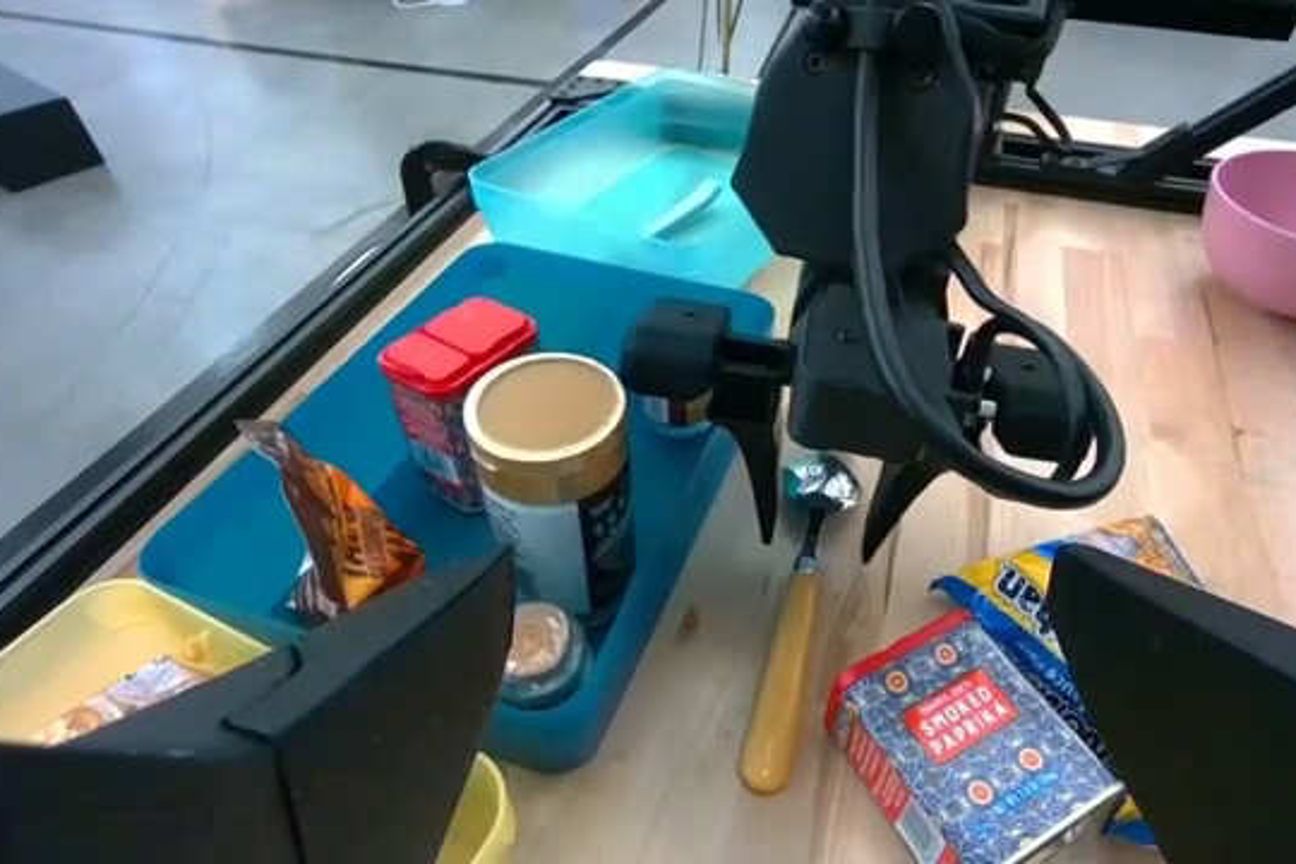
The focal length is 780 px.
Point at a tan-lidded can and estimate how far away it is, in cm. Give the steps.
Position in the image: (546, 409)
Opposite edges: (483, 493), (629, 484)
Apparent size = sqrt((629 - 483)^2 + (493 - 484)^2) = 146 px
Actual size: about 5.2 cm
Distance = focal length * actual size / apparent size = 780 * 5.2 / 146 = 27.8 cm
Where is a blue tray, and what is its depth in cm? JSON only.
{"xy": [224, 550], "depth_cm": 32.0}
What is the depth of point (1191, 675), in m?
0.080
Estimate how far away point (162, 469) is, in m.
0.393
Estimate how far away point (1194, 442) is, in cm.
43.8
